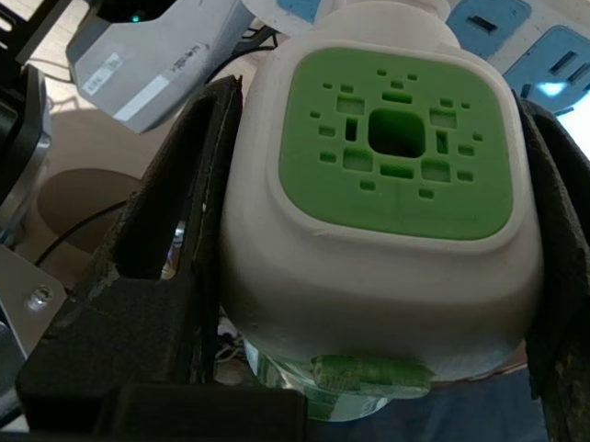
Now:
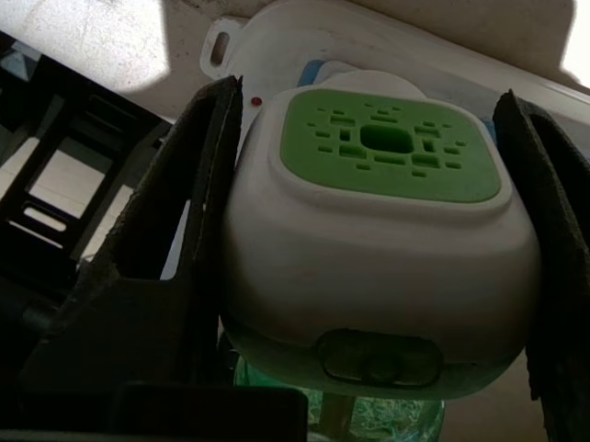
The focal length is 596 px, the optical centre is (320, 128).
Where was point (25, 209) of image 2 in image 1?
out of view
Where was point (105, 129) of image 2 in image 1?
out of view
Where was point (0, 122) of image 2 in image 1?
out of view
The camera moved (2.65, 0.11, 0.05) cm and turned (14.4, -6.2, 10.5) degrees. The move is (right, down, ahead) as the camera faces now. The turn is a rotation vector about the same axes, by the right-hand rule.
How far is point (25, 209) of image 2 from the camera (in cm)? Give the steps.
In image 1: out of view, so can't triangulate
Estimated depth ≈ 69.3 cm
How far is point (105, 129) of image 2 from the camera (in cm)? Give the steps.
In image 1: out of view, so can't triangulate
Estimated depth ≈ 74.0 cm
